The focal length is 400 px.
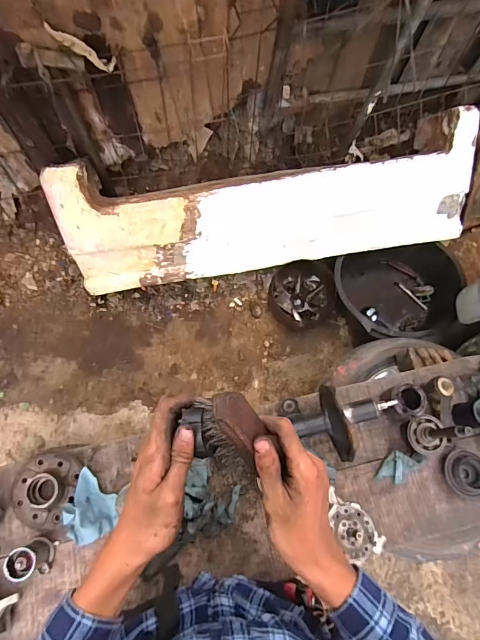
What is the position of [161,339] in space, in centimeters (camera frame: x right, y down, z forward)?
(-28.7, 7.2, 144.4)

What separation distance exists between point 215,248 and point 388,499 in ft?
2.880

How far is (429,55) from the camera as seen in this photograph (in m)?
1.318

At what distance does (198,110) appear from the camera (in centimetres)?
122.7

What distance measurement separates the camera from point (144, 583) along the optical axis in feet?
2.479

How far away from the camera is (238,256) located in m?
1.366

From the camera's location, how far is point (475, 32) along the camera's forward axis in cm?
127.2

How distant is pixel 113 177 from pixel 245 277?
0.582m

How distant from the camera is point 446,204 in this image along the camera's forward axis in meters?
1.384

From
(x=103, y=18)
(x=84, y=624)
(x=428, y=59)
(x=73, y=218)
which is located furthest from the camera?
(x=428, y=59)

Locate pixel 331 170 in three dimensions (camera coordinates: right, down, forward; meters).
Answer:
(0.286, -0.468, 1.263)

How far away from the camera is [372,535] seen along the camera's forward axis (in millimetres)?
729

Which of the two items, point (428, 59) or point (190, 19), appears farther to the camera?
point (428, 59)

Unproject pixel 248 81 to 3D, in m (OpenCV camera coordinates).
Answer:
(0.025, -0.725, 1.225)

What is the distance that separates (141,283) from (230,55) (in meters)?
0.719

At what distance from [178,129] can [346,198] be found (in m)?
0.586

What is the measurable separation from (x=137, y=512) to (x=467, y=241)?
5.713 ft

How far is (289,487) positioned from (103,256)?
3.596 ft

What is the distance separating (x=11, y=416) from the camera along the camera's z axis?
1.281m

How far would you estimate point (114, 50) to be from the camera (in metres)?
0.955

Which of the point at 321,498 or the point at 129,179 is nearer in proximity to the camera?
the point at 321,498

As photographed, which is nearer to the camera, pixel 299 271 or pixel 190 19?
pixel 190 19

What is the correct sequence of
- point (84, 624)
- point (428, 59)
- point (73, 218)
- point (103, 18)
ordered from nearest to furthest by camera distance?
point (84, 624) < point (103, 18) < point (73, 218) < point (428, 59)
